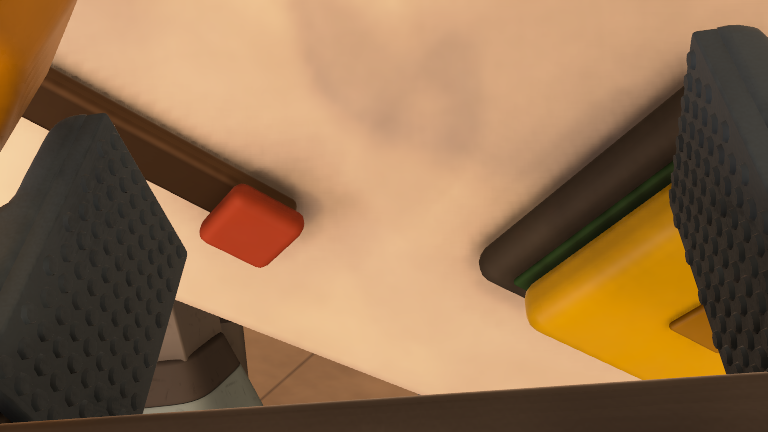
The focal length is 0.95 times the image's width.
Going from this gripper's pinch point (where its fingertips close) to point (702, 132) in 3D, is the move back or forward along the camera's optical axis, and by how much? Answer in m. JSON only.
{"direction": "back", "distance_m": 0.021}

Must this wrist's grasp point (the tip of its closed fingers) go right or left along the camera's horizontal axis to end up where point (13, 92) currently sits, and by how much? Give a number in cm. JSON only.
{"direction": "left", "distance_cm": 5.3}

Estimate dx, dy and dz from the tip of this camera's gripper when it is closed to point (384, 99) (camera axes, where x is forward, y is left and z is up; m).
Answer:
(0.089, 0.003, 0.025)

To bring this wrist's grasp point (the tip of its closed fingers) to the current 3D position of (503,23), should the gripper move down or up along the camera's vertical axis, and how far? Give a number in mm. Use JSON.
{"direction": "up", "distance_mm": 42}

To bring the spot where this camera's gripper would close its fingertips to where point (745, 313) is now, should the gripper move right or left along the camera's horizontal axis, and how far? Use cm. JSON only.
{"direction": "right", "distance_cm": 4.6}

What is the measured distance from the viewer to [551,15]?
0.646 feet

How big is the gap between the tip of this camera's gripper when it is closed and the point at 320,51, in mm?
88

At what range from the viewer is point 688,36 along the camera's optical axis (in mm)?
200

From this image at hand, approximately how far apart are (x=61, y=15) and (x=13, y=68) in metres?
0.016

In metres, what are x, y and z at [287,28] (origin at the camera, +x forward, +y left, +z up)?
(0.203, 0.027, 0.052)

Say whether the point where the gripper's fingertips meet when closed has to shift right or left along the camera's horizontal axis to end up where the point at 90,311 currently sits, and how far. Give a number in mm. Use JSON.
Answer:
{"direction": "left", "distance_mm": 48}

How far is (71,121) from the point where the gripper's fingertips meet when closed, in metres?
0.056

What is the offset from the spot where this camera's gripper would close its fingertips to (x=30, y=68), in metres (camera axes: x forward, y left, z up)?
(-0.032, 0.051, 0.010)

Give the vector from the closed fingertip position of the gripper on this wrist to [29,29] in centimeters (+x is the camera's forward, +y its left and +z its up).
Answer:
(-3.3, 5.0, 1.5)

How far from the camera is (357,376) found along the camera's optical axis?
181.6 cm

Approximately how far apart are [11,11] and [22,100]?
0.051 ft

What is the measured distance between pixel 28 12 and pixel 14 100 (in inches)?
0.48

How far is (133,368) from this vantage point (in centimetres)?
12.4

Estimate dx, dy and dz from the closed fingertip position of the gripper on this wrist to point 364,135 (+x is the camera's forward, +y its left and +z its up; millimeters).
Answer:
(99, 9, 15)

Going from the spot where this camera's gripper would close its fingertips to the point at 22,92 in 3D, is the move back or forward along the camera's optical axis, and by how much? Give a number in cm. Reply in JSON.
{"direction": "back", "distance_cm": 2.9}
